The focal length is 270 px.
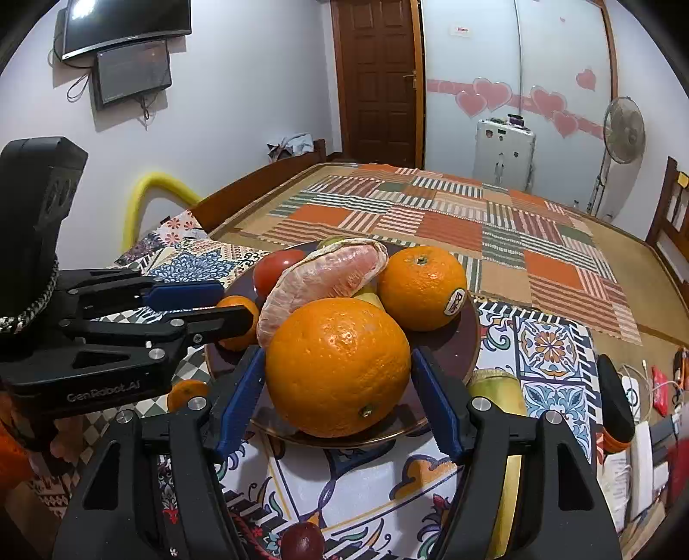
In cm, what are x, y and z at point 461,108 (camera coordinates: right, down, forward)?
(87.3, -123.5, 140.3)

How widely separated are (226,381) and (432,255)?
141mm

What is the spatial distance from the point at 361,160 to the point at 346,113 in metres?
0.538

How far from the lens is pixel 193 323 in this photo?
0.117 meters

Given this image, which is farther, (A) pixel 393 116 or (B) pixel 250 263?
(A) pixel 393 116

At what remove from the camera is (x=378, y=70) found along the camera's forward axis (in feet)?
6.111

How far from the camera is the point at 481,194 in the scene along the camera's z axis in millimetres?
884

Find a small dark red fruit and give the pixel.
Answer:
[301,540]

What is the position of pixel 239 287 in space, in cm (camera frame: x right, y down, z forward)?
(-8.2, 0.2, 21.6)

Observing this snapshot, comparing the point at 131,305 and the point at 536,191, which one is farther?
the point at 536,191

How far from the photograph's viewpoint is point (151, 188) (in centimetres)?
100.6

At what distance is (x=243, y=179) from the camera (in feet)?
2.729

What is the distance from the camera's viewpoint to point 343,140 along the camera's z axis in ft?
8.206

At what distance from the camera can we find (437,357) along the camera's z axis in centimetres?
15.9

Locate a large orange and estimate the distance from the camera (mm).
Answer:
(338, 362), 92 mm

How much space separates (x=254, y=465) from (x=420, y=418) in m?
0.096

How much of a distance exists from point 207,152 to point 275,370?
158.6 cm

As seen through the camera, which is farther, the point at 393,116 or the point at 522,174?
the point at 393,116

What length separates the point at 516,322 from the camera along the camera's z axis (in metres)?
0.188
